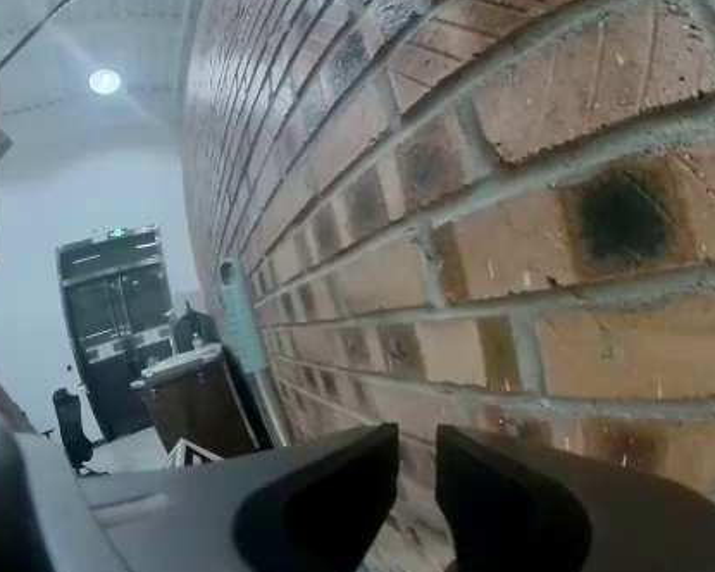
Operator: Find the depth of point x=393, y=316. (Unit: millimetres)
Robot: 201 millimetres.
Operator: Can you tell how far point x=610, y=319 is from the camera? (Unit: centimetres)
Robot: 7.8 centimetres.
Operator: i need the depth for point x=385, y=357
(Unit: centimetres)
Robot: 22.4 centimetres.
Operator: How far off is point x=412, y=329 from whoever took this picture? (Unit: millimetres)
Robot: 186 millimetres.
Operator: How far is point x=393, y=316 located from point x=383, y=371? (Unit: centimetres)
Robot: 6.3 centimetres.
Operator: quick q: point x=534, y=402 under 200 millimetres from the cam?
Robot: Yep.
